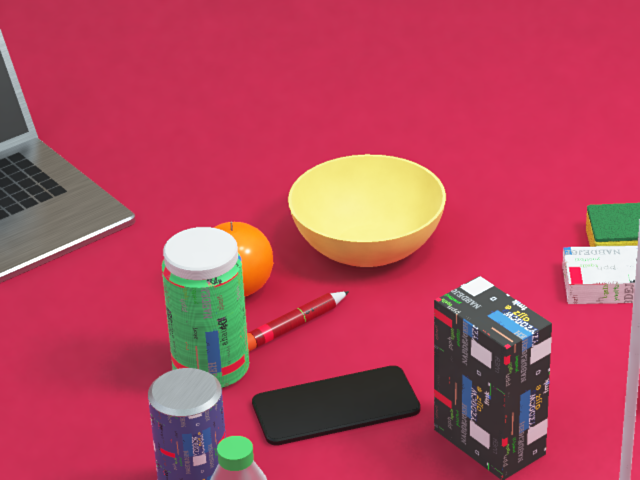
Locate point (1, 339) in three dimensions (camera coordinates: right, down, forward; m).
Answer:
(-0.331, 0.104, 1.877)

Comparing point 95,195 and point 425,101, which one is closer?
point 95,195

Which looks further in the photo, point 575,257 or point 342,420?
point 575,257

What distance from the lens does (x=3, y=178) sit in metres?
2.107

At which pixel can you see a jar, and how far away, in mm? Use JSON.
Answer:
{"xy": [206, 303], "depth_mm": 1728}

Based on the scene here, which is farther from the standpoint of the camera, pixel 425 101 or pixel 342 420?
pixel 425 101

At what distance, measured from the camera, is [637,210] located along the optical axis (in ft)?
6.464

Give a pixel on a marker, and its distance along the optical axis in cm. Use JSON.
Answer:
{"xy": [293, 319], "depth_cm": 186.2}

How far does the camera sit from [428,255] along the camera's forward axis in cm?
197.2

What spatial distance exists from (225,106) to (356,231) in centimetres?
32.9

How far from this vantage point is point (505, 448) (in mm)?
1652

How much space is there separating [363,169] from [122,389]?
40.4 cm

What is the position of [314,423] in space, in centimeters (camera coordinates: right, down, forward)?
(-0.5, 17.7, 173.8)

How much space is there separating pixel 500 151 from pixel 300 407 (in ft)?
1.713

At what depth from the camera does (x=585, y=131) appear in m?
2.170

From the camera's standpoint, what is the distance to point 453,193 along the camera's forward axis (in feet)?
6.793

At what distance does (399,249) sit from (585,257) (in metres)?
0.198

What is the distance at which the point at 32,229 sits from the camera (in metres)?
2.020

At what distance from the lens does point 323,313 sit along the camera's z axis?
1.886 meters
